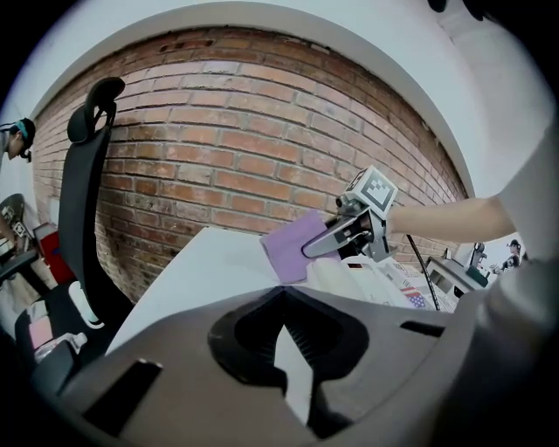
Prompt: Report the depth value at the surface at column 225, row 294. (Unit: cm) Roughly is fine. Reply in plain English.
Response: It's 20 centimeters away.

Prompt: distance camera the surface at column 387, row 133
(Unit: cm) Roughly is fine. Reply in plain English.
Response: Around 37 centimeters.

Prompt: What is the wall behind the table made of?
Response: It seems to be made of bricks.

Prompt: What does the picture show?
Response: A fisheye view over a white table in front of an arched brick wall, with a hand-held gripper near a flat purple item, a black chair on the left and people at the edges.

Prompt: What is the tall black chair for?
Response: Sitting on

